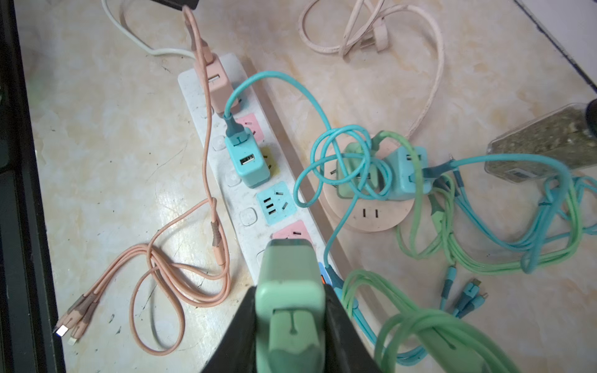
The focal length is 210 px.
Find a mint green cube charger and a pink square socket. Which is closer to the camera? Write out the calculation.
Mint green cube charger: pixel (288, 277), depth: about 7.8 cm
Pink square socket: pixel (292, 231), depth: about 20.9 cm
Comparison: 7.8 < 20.9
Answer: mint green cube charger
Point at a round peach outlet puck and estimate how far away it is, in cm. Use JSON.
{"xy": [368, 213], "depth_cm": 21.4}
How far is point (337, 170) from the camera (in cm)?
21.9
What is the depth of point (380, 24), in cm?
26.7
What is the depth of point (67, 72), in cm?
29.1
